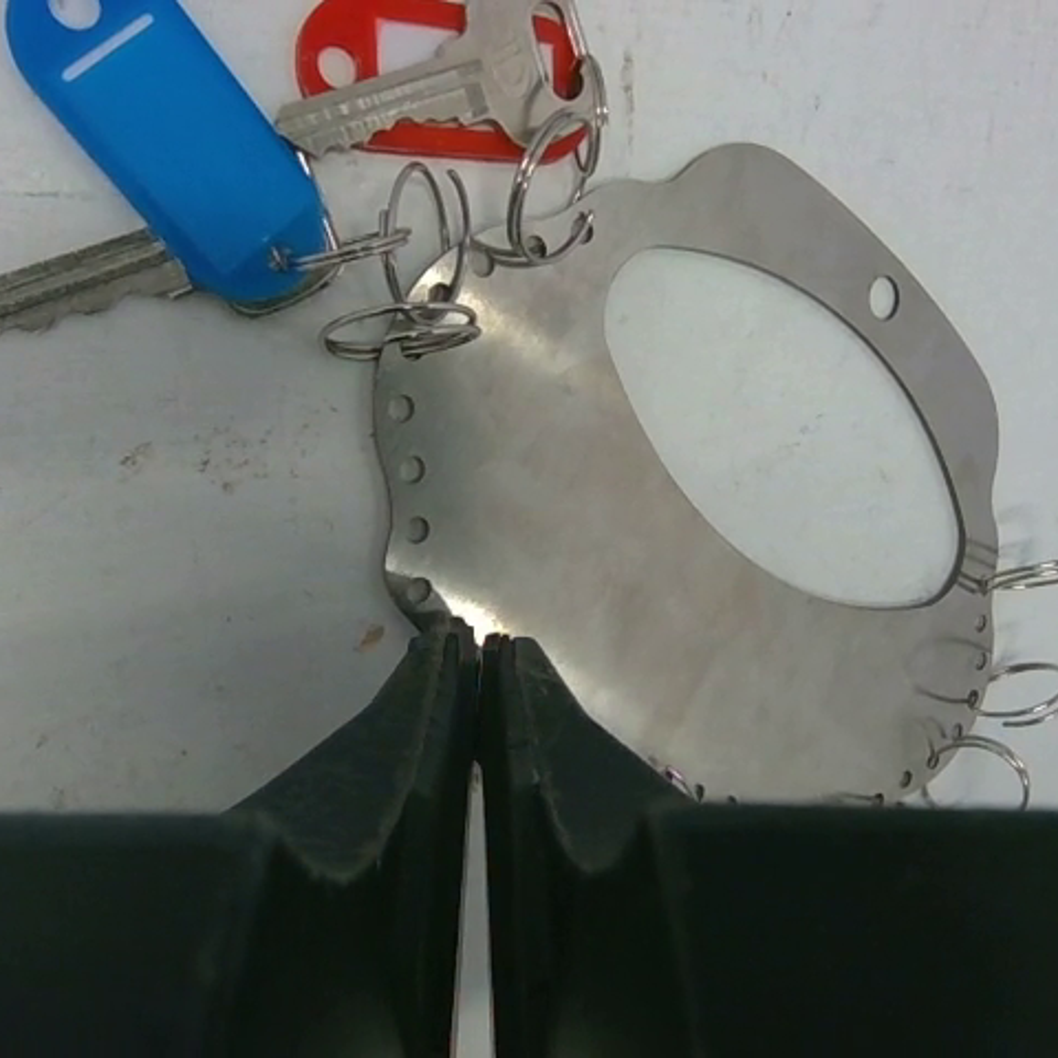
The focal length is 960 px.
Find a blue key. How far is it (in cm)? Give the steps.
Pixel: (133, 82)
Opposite edges: (110, 180), (237, 80)
Size in pixels = √((237 - 110)² + (180 - 80)²) = 162 px
Actual size ≈ 2.1 cm
Depth = focal length × actual size / size in pixels = 960 × 2.1 / 162 = 12.4 cm
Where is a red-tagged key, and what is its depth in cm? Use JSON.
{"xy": [439, 142], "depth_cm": 14.6}
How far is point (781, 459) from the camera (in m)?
0.19
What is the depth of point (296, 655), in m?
0.15
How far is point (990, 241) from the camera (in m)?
0.21
